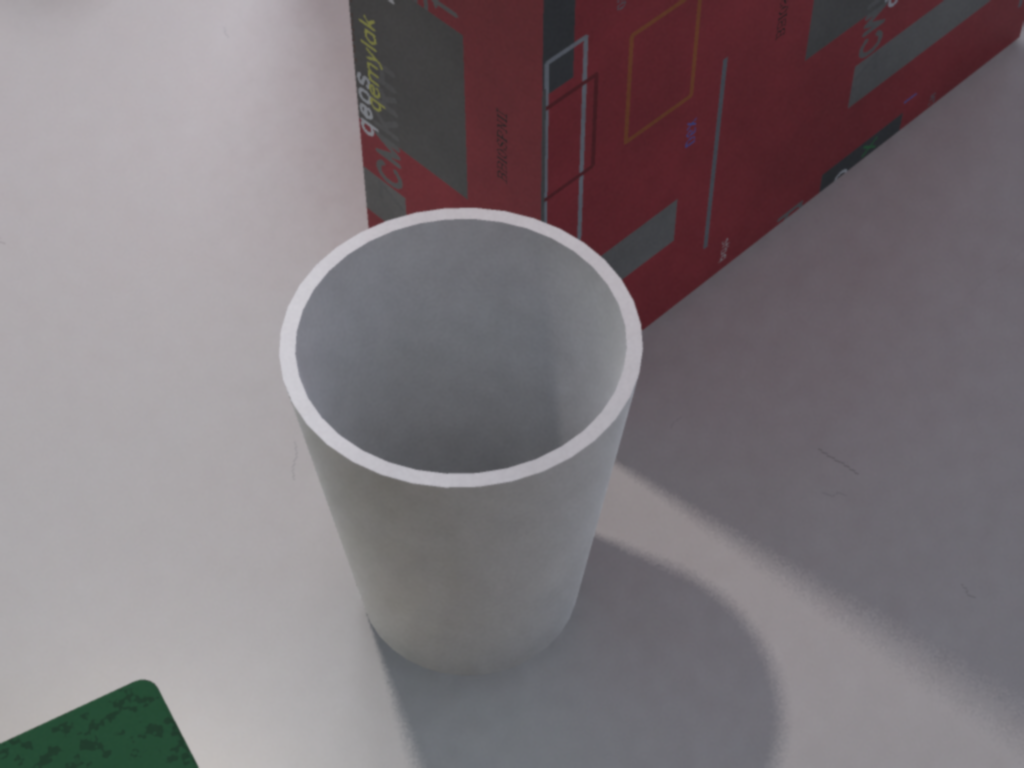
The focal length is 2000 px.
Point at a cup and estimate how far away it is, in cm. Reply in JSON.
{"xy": [459, 393], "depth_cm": 43.3}
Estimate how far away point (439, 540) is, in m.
0.38
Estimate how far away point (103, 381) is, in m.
0.48
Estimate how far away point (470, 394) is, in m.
0.43
